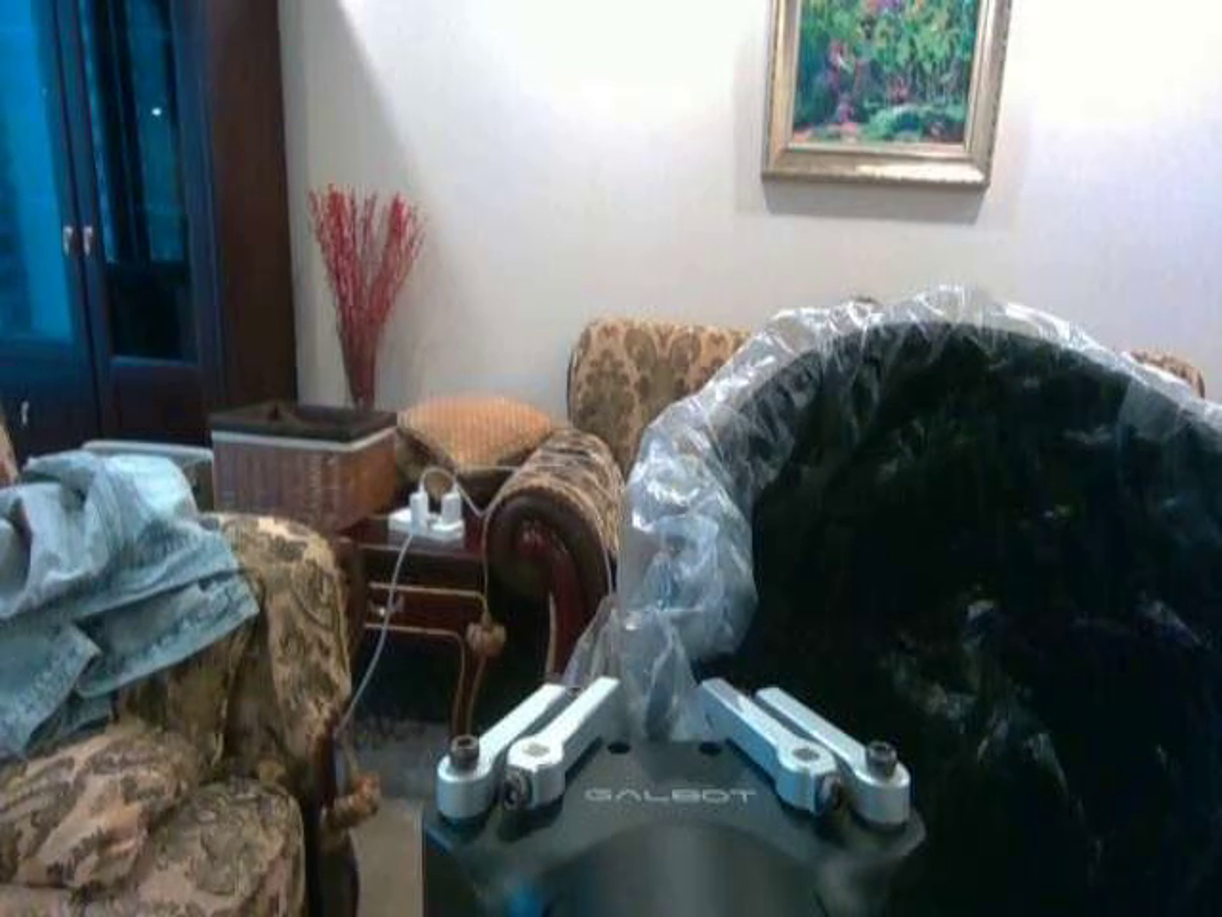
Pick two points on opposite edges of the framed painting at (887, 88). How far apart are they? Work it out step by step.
Physical span ≈ 79.3 cm
Edge pixels: (770, 83), (999, 94)
Apparent span = √((999 - 770)² + (94 - 83)²) = 229 px
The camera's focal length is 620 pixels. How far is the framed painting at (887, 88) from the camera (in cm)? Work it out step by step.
Distance from the camera = focal length × physical span / apparent span = 620 × 79.3 / 229 = 214.7 cm
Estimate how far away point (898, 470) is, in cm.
24.1
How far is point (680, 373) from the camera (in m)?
2.079
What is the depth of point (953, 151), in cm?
220.5
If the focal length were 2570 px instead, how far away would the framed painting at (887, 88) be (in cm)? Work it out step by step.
Distance from the camera = focal length × physical span / apparent span = 2570 × 79.3 / 229 = 890.0 cm
